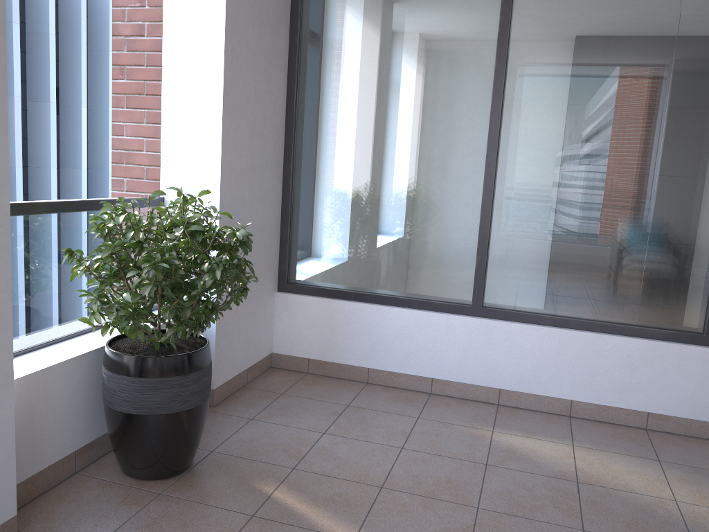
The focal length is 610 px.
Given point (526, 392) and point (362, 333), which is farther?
point (362, 333)

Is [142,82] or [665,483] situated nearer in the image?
[665,483]

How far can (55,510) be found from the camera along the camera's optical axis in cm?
226

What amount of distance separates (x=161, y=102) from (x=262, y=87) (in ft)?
1.93

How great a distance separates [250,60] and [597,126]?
190 cm

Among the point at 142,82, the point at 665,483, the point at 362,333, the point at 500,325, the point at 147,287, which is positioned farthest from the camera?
the point at 362,333

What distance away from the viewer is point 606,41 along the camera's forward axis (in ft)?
10.7

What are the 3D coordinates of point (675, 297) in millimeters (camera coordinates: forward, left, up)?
(3315, -1732, -170)

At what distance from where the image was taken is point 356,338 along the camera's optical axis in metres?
3.81

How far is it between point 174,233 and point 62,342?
2.26 feet

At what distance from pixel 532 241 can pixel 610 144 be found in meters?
0.66

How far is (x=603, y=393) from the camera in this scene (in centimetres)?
343

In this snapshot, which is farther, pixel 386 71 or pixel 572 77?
pixel 386 71

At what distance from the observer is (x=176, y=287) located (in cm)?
247

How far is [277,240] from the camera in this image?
12.7 ft

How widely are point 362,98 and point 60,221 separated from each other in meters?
1.87

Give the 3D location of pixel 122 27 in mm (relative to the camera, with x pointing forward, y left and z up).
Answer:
(3163, 1197, 1229)

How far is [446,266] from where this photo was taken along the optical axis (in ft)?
12.0

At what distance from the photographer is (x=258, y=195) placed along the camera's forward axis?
3555 mm

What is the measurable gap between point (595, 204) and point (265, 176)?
187 cm

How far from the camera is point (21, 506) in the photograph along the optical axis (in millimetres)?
2268

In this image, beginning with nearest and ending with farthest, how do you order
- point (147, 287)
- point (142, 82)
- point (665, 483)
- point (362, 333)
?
1. point (147, 287)
2. point (665, 483)
3. point (142, 82)
4. point (362, 333)

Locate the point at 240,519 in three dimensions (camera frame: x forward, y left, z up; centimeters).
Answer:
(228, 42, -94)
